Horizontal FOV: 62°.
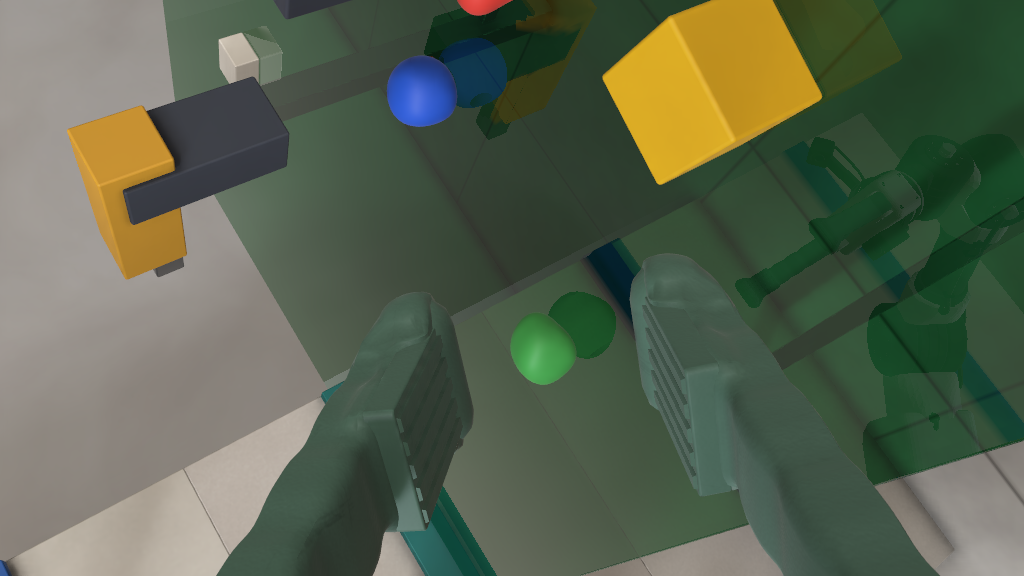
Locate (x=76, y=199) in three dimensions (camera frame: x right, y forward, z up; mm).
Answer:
(-1055, 2062, 214)

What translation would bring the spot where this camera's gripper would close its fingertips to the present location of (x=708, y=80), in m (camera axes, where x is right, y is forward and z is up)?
(0.068, 0.151, 0.092)

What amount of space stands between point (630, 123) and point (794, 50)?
0.073 m

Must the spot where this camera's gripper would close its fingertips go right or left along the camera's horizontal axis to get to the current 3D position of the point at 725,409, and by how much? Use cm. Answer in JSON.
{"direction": "right", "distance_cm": 2.6}

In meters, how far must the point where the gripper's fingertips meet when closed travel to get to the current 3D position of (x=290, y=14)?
0.318

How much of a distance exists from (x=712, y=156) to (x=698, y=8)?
0.059 metres

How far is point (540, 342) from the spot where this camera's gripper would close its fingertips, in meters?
0.416

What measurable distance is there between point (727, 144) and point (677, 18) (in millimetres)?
52

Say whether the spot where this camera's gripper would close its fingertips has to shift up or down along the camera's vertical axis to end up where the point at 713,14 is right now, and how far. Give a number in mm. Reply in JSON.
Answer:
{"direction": "up", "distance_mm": 120}

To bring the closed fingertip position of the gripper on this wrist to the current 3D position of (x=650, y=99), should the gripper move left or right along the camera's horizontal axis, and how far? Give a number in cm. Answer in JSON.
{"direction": "right", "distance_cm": 5.0}

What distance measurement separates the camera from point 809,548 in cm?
10.1

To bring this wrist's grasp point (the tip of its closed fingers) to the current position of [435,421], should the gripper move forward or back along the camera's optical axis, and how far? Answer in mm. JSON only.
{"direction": "back", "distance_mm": 18}

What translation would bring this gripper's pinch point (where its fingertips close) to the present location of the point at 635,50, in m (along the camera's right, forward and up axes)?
(0.043, 0.173, 0.110)

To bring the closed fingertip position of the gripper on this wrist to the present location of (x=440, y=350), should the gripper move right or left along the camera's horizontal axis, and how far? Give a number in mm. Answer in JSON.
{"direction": "left", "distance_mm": 22}

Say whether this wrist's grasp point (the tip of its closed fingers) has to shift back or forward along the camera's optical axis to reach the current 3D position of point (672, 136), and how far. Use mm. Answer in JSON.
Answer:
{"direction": "forward", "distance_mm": 177}

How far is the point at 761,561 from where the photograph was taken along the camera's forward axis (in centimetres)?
128.4

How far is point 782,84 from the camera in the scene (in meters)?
0.342

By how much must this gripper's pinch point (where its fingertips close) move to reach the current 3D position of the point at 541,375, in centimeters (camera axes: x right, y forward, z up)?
(1.3, 42.3, -4.9)

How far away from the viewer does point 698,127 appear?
1.110 ft

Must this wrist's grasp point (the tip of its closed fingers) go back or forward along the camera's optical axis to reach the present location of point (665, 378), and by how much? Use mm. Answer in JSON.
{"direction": "back", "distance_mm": 22}
